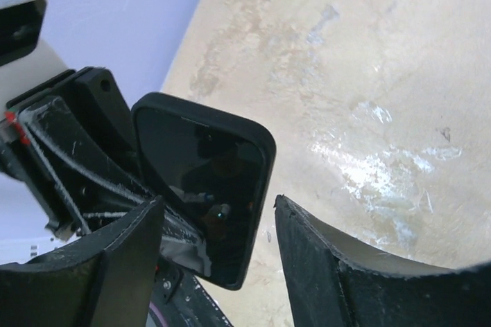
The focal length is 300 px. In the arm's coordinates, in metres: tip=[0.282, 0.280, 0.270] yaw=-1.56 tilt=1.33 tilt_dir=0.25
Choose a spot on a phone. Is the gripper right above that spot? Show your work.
Phone: pixel (201, 181)
Going straight down, the gripper lands at: (242, 224)
Error right in the picture: about -0.005 m
Error up in the picture: about 0.018 m
Picture right, in the arm's axes = (cos(yaw), sin(yaw)) = (cos(-1.56), sin(-1.56)) = (0.011, -1.000)
Picture up, in the arm's axes = (-sin(yaw), cos(yaw)) = (1.000, 0.011)
Move = error right * picture right + error up * picture up = -0.005 * (0.011, -1.000) + 0.018 * (1.000, 0.011) = (0.018, 0.005) m
New position = tip + move = (0.282, 0.280) + (0.018, 0.005) = (0.300, 0.285) m
Distance to move = sqrt(0.018^2 + 0.005^2) = 0.019 m
Lined up (within 0.02 m)? 0.019 < 0.02, so yes
